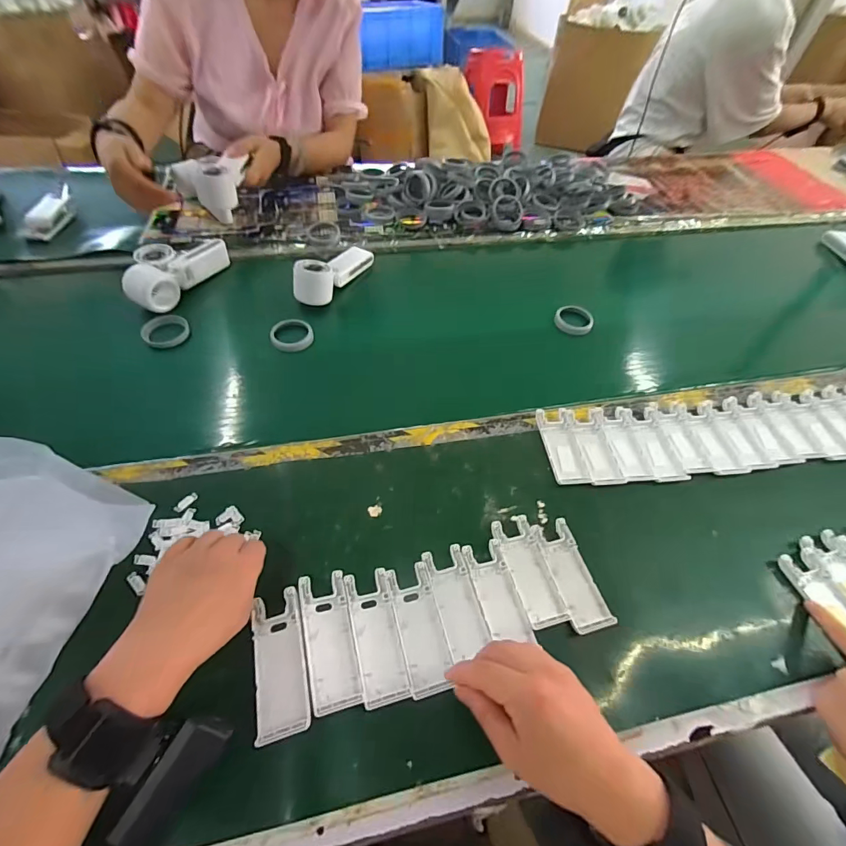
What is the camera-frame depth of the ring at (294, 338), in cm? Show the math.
Edges: (269, 336), (314, 336)
Real size across the view: about 6.6 cm
Size in the image = 314 - 269 = 45 px
Focal length: about 410 px
Distance from the camera = focal length * real size / size in the image = 410 * 6.6 / 45 = 60.1 cm
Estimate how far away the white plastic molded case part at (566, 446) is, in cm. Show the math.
Edges: (553, 410), (572, 485)
Real size across the view: about 9.1 cm
Size in the image = sqrt((572 - 553)^2 + (485 - 410)^2) = 77 px
Distance from the camera = focal length * real size / size in the image = 410 * 9.1 / 77 = 48.5 cm
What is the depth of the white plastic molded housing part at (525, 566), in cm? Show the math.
Edges: (497, 521), (543, 629)
Real size across the view: about 11.5 cm
Size in the image = sqrt((543 - 497)^2 + (629 - 521)^2) = 117 px
Distance from the camera = focal length * real size / size in the image = 410 * 11.5 / 117 = 40.3 cm
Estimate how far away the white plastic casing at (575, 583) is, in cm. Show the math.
Edges: (536, 527), (591, 633)
Real size across the view: about 11.7 cm
Size in the image = sqrt((591 - 536)^2 + (633 - 527)^2) = 119 px
Distance from the camera = focal length * real size / size in the image = 410 * 11.7 / 119 = 40.3 cm
